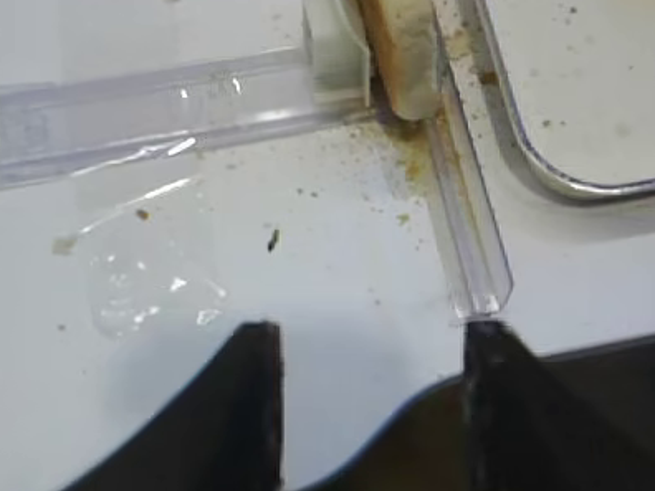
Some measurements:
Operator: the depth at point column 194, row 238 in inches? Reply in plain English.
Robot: Its depth is about 11.4 in.
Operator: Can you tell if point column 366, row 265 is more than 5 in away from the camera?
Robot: yes
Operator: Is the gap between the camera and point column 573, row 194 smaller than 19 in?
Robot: yes
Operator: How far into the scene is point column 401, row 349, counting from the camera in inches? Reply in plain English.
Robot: Maybe 10.8 in.
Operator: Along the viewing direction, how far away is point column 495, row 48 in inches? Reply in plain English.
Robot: Depth: 11.9 in.
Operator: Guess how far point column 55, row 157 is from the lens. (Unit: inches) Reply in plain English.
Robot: Point column 55, row 157 sits about 11.9 in away.
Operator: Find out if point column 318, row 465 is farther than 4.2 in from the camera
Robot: yes
